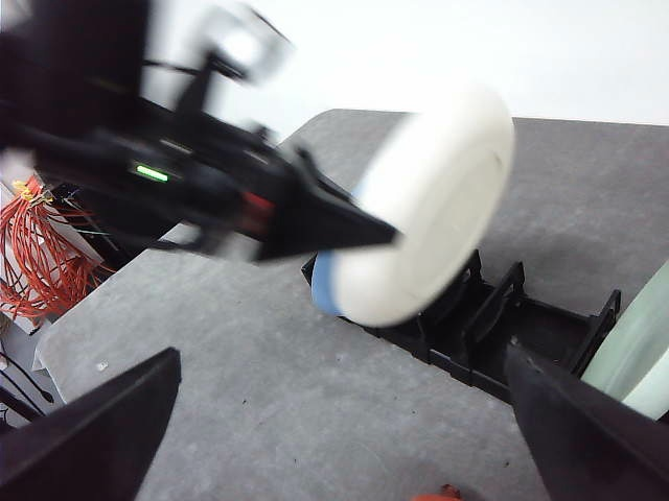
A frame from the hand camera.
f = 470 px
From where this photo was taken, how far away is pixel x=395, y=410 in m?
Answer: 0.481 meters
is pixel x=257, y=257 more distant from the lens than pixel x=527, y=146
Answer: Nope
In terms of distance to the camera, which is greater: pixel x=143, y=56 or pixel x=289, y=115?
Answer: Pixel x=289, y=115
